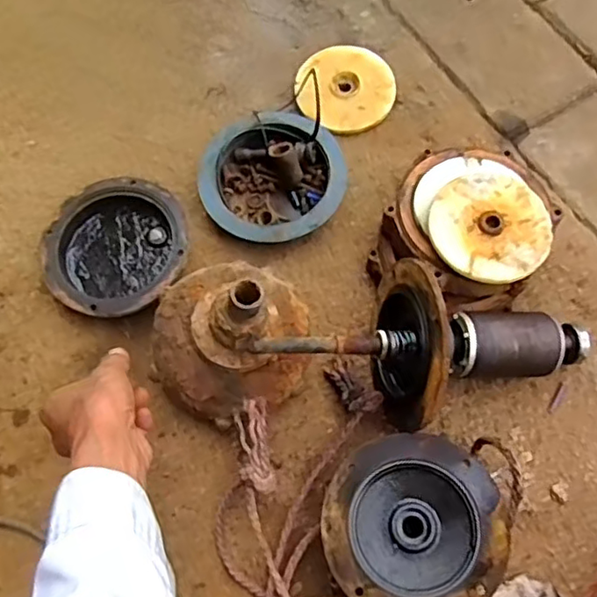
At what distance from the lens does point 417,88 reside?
70.1 centimetres

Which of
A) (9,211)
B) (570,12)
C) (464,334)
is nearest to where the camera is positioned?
(464,334)

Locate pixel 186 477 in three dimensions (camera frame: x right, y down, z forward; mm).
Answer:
(-106, 168, 570)

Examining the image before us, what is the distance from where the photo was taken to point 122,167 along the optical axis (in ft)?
2.25

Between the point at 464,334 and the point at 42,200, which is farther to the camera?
the point at 42,200

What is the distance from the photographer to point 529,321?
0.53 m

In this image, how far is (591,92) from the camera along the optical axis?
691 millimetres

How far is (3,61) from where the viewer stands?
75.3 centimetres

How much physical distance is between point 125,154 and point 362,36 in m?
0.32

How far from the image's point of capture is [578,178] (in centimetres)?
65.9

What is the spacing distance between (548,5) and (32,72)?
0.64 m

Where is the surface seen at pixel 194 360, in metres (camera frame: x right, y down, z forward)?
(-0.092, 0.055, 0.534)

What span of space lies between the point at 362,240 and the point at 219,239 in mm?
151

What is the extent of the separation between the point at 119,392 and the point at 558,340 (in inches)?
14.74

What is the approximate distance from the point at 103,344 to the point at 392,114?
0.41 m

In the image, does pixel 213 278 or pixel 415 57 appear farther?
pixel 415 57

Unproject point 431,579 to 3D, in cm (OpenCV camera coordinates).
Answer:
(10.7, 22.6, 48.6)

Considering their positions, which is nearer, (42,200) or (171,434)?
(171,434)

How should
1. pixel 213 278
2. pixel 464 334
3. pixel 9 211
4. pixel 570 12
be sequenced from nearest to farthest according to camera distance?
1. pixel 464 334
2. pixel 213 278
3. pixel 9 211
4. pixel 570 12

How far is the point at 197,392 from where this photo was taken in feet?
1.77

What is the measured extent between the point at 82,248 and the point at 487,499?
462 millimetres

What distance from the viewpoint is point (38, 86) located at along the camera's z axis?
0.74 meters

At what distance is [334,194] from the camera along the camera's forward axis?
61.9 centimetres
